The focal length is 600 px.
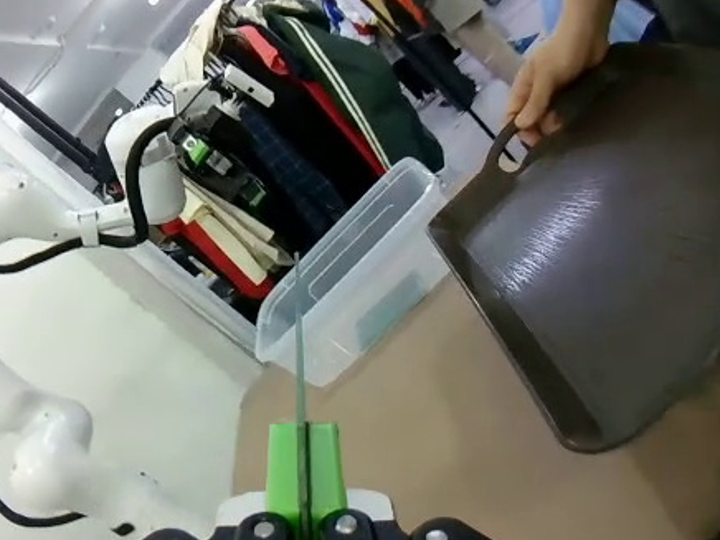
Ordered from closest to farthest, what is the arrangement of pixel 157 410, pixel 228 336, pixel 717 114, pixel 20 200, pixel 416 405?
pixel 717 114 < pixel 416 405 < pixel 20 200 < pixel 157 410 < pixel 228 336

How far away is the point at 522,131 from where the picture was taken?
56.9cm

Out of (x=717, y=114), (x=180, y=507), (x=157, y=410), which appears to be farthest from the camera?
(x=157, y=410)

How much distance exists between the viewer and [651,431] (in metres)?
0.360

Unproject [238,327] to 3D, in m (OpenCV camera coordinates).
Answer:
(-0.478, 0.228, 2.318)

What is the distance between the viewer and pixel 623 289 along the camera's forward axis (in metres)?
0.361

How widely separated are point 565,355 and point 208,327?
1892 millimetres

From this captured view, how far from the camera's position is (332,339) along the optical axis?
747mm

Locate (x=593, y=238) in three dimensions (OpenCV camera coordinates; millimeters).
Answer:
(175, -24, 423)

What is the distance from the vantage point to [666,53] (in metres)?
0.440

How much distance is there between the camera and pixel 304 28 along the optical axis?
5.728 feet

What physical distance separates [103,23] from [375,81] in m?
3.589

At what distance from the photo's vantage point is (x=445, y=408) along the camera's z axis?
0.566m

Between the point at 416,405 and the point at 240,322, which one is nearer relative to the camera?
the point at 416,405

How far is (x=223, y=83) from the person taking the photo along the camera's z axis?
29.91 inches

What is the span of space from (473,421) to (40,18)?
3.788 meters

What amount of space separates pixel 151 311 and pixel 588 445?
5.928 ft

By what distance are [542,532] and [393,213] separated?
0.591 meters

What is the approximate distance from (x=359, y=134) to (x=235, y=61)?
1.558 feet

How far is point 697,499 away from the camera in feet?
0.969

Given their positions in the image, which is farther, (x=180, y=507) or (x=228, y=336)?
(x=228, y=336)

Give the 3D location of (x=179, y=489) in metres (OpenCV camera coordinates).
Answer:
(-0.670, 0.828, 2.068)

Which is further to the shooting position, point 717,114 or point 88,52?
point 88,52
